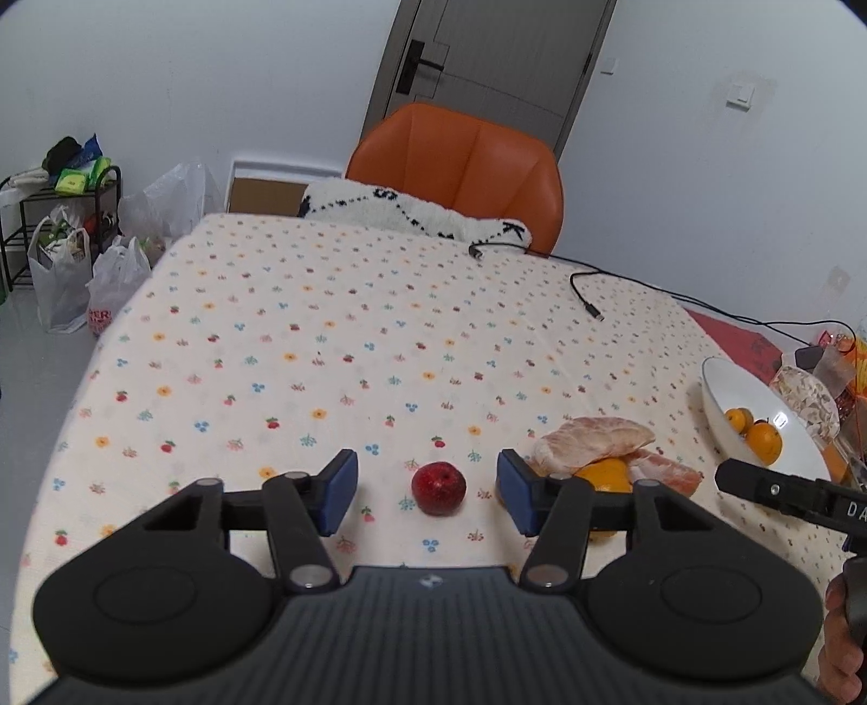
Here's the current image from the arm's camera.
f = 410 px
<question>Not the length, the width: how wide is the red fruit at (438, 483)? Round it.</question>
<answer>1 inch</answer>
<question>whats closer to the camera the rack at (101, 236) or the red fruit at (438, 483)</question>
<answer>the red fruit</answer>
